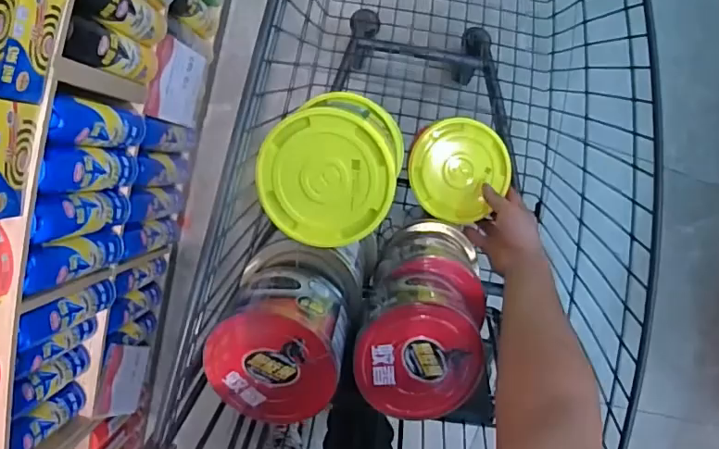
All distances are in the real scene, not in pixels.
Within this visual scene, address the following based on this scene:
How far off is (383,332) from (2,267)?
0.435 meters

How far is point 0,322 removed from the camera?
1.899 ft

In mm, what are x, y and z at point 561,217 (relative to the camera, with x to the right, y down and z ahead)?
(271, -10, 724)

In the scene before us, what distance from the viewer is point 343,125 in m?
0.547

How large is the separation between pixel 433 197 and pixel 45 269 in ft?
1.687

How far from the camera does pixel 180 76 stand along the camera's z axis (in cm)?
94.3

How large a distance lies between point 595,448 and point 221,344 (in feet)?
1.220

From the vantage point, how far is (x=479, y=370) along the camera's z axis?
0.571m

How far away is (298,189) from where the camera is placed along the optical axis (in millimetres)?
561

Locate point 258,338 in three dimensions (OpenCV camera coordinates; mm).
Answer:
(-95, 110, 536)

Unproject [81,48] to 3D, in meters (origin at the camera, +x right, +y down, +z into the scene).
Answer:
(-0.324, -0.218, 0.602)

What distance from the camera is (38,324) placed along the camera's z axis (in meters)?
0.638

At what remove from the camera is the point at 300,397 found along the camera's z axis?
1.791 feet

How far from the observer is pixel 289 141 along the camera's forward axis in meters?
0.551

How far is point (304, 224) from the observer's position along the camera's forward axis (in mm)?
572
